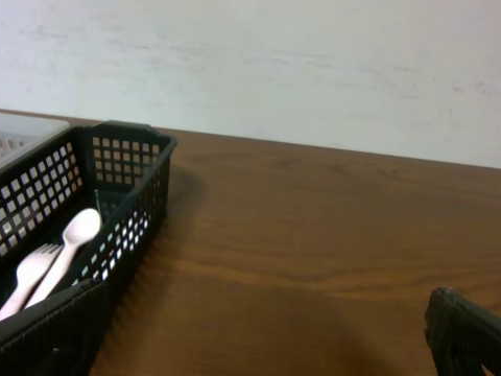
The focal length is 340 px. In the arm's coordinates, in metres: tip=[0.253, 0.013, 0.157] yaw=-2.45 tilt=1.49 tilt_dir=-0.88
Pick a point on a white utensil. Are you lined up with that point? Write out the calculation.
White utensil: pixel (84, 226)
Going straight down, the gripper lands: below the picture
Error right in the picture: about -0.189 m
Error up in the picture: about 0.225 m
Picture right, in the arm's axes = (cos(yaw), sin(yaw)) = (cos(-2.45), sin(-2.45)) = (-0.770, -0.638)
Picture up, in the arm's axes = (-sin(yaw), cos(yaw)) = (0.638, -0.770)
Move = error right * picture right + error up * picture up = -0.189 * (-0.770, -0.638) + 0.225 * (0.638, -0.770) = (0.289, -0.053) m
Target = tip + move = (0.253, 0.013) + (0.289, -0.053) = (0.542, -0.040) m
Distance to move = sqrt(0.289^2 + (-0.053)^2) = 0.294 m
Lined up (within 0.02 m)? 0.294 >= 0.02, so no
